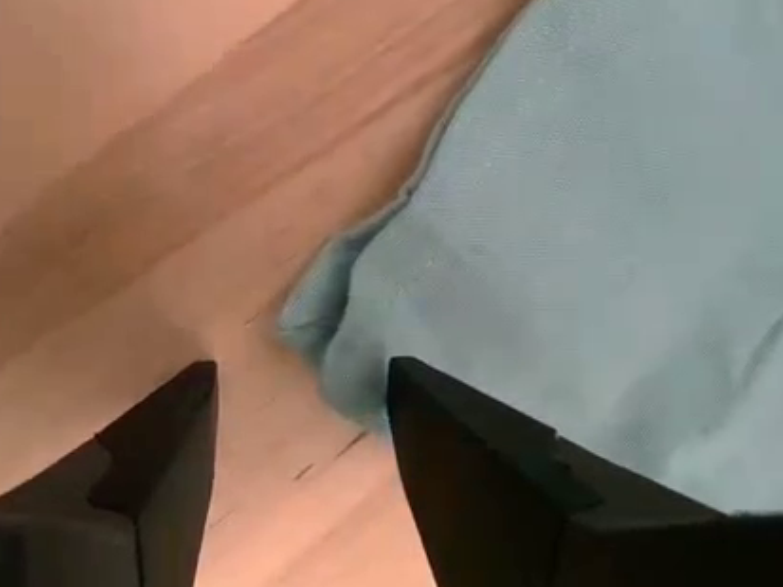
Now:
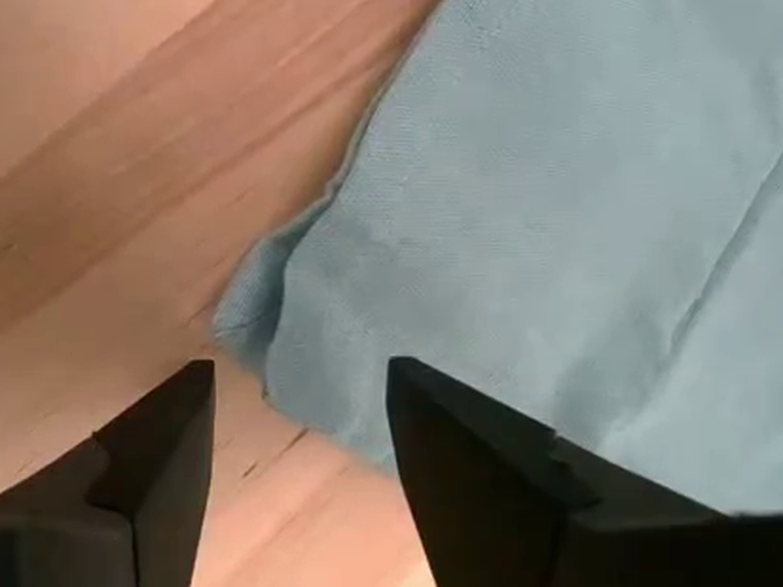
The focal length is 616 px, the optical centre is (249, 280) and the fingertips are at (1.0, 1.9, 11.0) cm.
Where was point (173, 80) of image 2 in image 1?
[253, 76]
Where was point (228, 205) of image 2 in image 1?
[302, 203]
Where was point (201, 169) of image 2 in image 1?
[280, 164]
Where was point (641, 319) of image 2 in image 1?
[716, 339]
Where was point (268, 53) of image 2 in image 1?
[352, 50]
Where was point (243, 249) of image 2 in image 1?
[314, 248]
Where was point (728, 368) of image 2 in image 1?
out of view
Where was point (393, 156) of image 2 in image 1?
[469, 162]
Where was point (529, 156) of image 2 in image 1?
[608, 166]
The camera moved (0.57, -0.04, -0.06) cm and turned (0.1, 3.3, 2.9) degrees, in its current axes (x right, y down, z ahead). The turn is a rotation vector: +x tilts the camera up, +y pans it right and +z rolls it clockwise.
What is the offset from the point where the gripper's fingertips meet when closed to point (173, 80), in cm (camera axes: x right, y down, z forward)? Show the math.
Same point in image 1: (253, 76)
Lens distortion: small
With the camera's turn undone = (253, 76) rotated by (-0.1, -3.3, -2.9) degrees = (207, 78)
Shift in x = 207 - 173 = 34 px
Pixels from centre = 207 - 249 = -42 px
Depth = (focal length * move right - pixels from centre * move ahead) / shift = (616 * 0.57 - (-42) * (-0.06)) / 34 = (351.12 - 2.52) / 34 = 348.6 / 34 = 10.3 cm
Right of the camera = (x - centre x) * depth / focal length = (173 - 249) * 10.3 / 616 = -1.3 cm
Down from the camera = (y - centre y) * depth / focal length = (80 - 280) * 10.3 / 616 = -3.3 cm
From the fingertips = (right, down, depth) - fingertips = (-1.3, -3.3, 10.3) - (1.0, 1.9, 11.0) = (-2.3, -5.2, -0.7) cm
Is that point where the fingertips would close? no
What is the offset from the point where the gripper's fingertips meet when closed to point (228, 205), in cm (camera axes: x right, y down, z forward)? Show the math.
Same point in image 1: (302, 203)
Lens distortion: small
With the camera's turn undone = (302, 203) rotated by (-0.1, -3.3, -2.9) degrees = (262, 203)
Shift in x = 262 - 228 = 34 px
Pixels from centre = 262 - 249 = 13 px
Depth = (focal length * move right - pixels from centre * move ahead) / shift = (616 * 0.57 - 13 * (-0.06)) / 34 = (351.12 - (-0.78)) / 34 = 351.9 / 34 = 10.3 cm
Right of the camera = (x - centre x) * depth / focal length = (228 - 249) * 10.3 / 616 = -0.4 cm
Down from the camera = (y - centre y) * depth / focal length = (205 - 280) * 10.3 / 616 = -1.3 cm
From the fingertips = (right, down, depth) - fingertips = (-0.4, -1.3, 10.3) - (1.0, 1.9, 11.0) = (-1.4, -3.2, -0.7) cm
Is that point where the fingertips would close? no
